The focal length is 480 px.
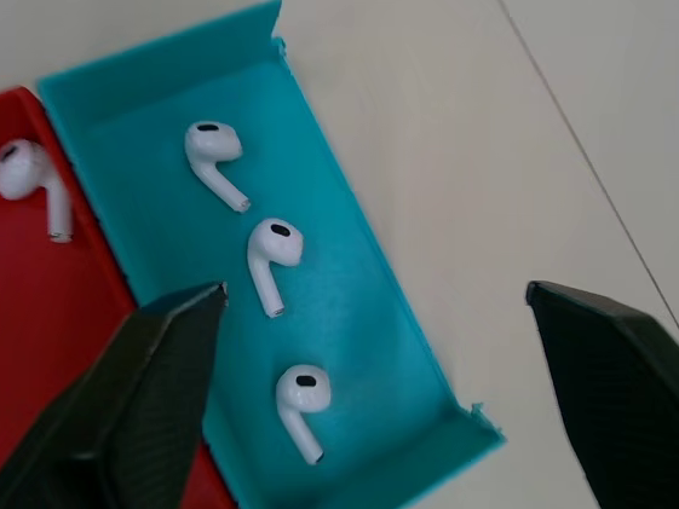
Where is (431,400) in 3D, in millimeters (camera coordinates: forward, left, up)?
(218, -42, -67)

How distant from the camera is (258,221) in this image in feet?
0.703

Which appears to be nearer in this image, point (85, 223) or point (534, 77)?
point (85, 223)

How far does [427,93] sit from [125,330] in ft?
0.656

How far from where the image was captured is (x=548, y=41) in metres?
0.246

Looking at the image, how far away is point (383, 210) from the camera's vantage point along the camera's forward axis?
0.747 ft

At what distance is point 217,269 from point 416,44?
0.478ft

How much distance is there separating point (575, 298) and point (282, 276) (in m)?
0.146

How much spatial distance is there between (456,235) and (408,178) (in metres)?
0.036

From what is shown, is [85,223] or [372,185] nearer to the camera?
[85,223]

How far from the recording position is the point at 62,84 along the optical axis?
0.167 m

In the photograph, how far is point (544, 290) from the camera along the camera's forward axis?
9.5 cm

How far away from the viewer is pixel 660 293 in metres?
0.241

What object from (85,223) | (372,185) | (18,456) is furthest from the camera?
(372,185)

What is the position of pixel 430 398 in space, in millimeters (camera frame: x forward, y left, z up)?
(219, -42, -66)

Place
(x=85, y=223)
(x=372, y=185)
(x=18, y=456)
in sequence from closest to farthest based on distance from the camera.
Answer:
(x=18, y=456) → (x=85, y=223) → (x=372, y=185)

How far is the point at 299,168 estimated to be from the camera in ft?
0.718

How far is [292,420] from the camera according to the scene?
198mm

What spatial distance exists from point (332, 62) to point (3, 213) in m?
0.156

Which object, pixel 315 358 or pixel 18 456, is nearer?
pixel 18 456

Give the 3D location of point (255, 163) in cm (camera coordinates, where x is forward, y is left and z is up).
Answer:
(21.5, 3.7, 4.1)

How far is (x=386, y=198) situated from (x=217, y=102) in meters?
0.089

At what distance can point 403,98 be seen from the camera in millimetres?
232
